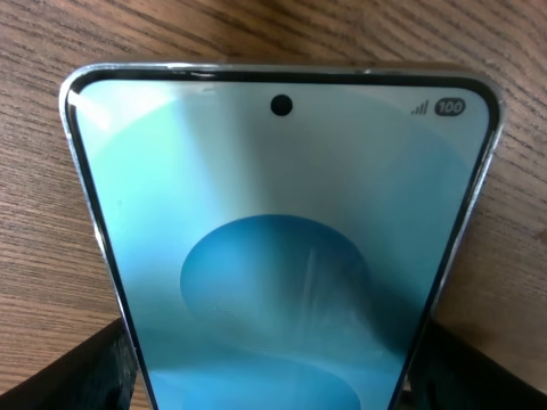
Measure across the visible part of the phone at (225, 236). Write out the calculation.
Physical span ≈ 7.2 cm
Opposite edges: (97, 236), (459, 236)
Span in pixels = 459 − 97 = 362 px
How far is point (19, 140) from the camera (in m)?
0.083
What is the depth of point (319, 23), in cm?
8.0
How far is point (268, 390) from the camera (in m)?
0.095
